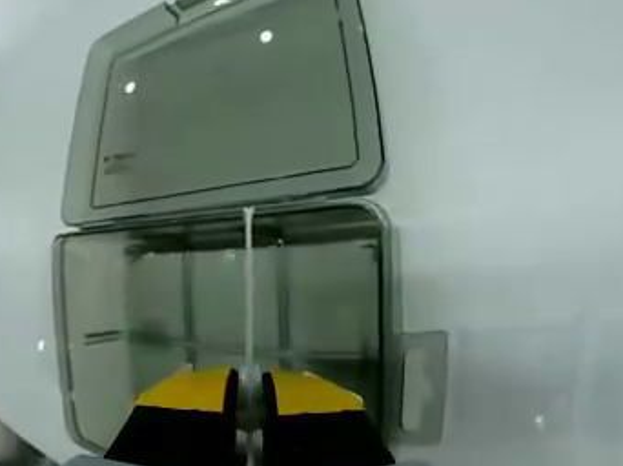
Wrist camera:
### What depth would a depth sensor at the camera report for the spot at pixel [512, 268] (centimeters)? Answer in a sentence.
The image puts the spot at pixel [512, 268] at a depth of 13.4 cm.

### From the spot at pixel [425, 263], how far is the spot at pixel [523, 448] (centimeters)? Answer in a sentence.
The direct distance between the spot at pixel [425, 263] and the spot at pixel [523, 448] works out to 9.5 cm.

### In this photo, does the spot at pixel [153, 50] lie less than 9 cm from the point the shot was taken from?
no

### what is distance of the spot at pixel [425, 263] to the camera
Measure in centimeters. Answer in a sentence.
The spot at pixel [425, 263] lies at roughly 14.7 cm from the camera.

